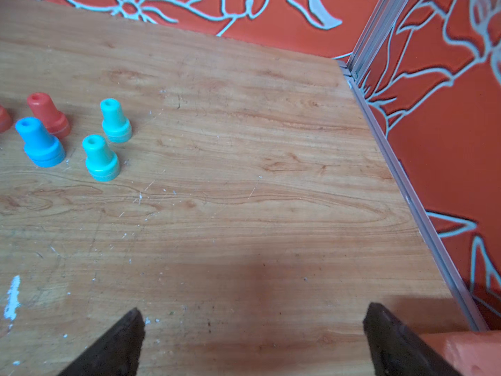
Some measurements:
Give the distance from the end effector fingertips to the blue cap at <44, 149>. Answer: About 23.4cm from the blue cap at <44, 149>.
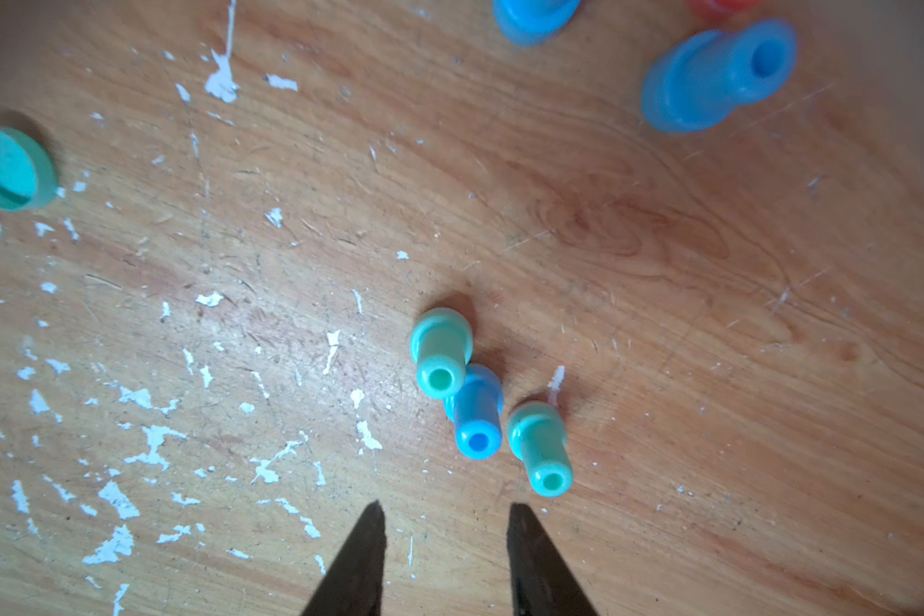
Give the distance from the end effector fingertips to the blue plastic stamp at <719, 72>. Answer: About 13.6cm from the blue plastic stamp at <719, 72>.
